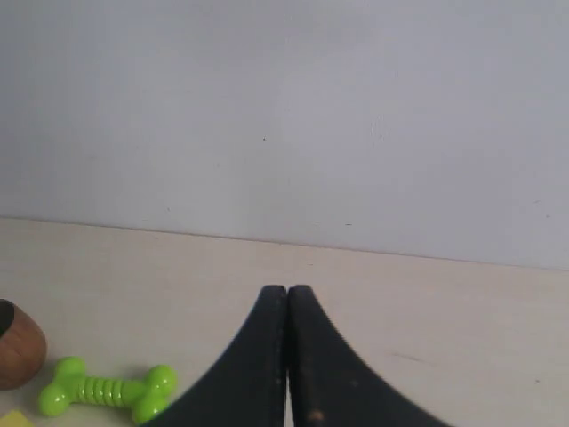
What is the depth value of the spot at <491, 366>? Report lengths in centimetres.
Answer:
Looks like 43.5 centimeters.
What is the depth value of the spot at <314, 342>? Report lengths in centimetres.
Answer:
Looks like 8.6 centimeters.
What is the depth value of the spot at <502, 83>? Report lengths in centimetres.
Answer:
Looks like 39.2 centimeters.
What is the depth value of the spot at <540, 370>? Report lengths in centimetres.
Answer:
Looks like 42.7 centimeters.
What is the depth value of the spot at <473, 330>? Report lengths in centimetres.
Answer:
Looks like 46.8 centimeters.
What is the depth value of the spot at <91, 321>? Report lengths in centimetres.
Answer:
Looks like 52.8 centimeters.
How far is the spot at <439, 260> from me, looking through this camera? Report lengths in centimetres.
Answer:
Looks like 54.6 centimeters.
